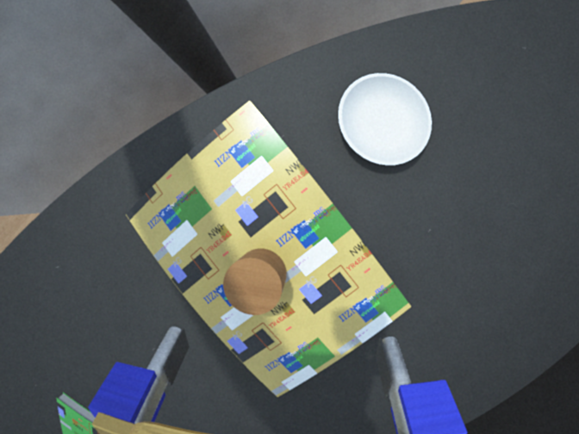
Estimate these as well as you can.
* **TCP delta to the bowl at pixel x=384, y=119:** right by 0.084 meters; up by 0.086 meters; forward by 0.197 meters
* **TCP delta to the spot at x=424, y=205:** right by 0.125 meters; up by 0.005 meters; forward by 0.177 meters
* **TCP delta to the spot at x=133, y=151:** left by 0.180 meters; up by 0.063 meters; forward by 0.195 meters
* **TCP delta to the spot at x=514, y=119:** right by 0.248 meters; up by 0.103 meters; forward by 0.206 meters
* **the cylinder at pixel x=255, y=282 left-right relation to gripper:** left
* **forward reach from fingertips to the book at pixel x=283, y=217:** 0.150 meters
